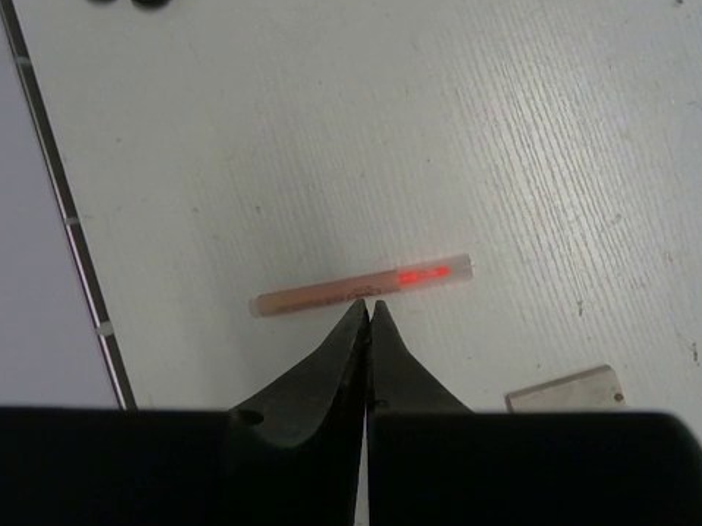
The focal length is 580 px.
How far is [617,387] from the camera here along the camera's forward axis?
278 millimetres

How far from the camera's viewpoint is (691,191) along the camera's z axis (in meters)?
0.28

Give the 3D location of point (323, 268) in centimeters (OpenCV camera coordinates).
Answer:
(-1.4, 0.3, 31.0)

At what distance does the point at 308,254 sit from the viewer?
1.020 ft

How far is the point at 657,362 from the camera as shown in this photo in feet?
0.92

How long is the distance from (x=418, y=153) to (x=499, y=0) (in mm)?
89

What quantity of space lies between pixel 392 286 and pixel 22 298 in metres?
0.21

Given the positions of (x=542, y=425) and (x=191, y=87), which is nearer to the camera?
(x=542, y=425)

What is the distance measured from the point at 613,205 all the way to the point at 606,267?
32mm

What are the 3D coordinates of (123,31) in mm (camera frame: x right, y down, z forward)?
(-126, -129, 325)

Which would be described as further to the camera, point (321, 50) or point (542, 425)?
point (321, 50)

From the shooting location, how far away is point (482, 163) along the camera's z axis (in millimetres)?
293

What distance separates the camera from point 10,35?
13.25 inches

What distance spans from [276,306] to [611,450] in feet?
0.93

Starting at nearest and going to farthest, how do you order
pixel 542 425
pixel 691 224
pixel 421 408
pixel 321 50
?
pixel 542 425 → pixel 421 408 → pixel 691 224 → pixel 321 50

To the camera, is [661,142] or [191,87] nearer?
[661,142]

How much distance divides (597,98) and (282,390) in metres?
0.26

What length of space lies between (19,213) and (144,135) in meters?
0.09

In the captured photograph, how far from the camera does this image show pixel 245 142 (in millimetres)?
315

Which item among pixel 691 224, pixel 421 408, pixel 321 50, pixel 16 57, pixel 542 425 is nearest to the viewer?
pixel 542 425

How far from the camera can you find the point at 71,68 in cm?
33.1

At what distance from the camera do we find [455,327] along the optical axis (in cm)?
29.8

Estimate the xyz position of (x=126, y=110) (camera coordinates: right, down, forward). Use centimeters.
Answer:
(-12.5, -8.5, 32.6)
